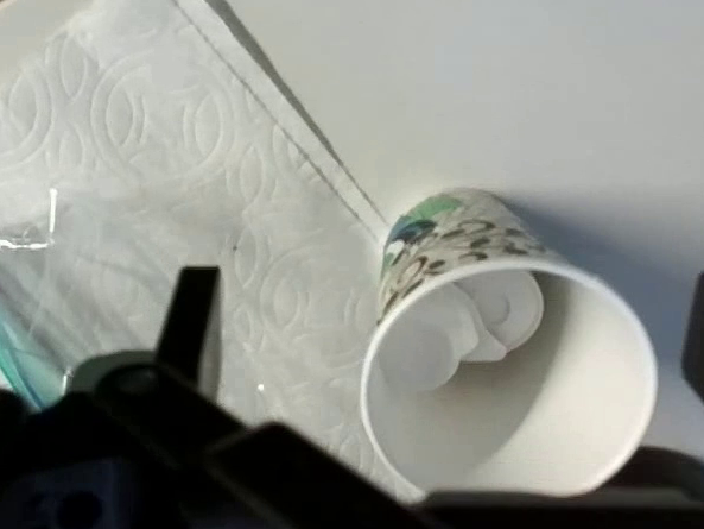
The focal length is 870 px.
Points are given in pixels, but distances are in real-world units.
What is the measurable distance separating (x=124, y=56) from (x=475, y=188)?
152mm

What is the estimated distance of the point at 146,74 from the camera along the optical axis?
0.338 metres

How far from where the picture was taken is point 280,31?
33.4cm

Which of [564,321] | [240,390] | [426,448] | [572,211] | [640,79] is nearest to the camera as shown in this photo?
[426,448]

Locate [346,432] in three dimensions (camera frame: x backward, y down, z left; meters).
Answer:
(-0.406, 0.076, 0.003)

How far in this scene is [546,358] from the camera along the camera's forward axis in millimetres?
329

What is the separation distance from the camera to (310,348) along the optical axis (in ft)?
1.275

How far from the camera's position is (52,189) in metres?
0.354

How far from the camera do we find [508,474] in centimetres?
30.1

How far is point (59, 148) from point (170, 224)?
0.180 ft

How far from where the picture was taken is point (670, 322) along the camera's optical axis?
1.280ft

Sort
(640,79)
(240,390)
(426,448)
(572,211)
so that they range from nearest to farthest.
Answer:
(426,448) → (640,79) → (572,211) → (240,390)

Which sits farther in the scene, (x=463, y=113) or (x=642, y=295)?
(x=642, y=295)

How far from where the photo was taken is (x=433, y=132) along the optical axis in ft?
1.153

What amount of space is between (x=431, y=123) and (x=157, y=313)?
144mm

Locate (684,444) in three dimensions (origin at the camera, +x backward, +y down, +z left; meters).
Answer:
(-0.415, 0.081, -0.150)

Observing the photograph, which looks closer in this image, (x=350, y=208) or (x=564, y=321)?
(x=564, y=321)

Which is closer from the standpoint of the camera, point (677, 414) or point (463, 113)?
point (463, 113)

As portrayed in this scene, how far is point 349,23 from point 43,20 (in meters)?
0.121

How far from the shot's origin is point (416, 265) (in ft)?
0.946

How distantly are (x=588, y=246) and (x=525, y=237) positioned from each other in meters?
0.087

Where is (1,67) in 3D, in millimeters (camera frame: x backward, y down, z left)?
(-338, -79, 141)

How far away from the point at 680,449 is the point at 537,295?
0.144 meters
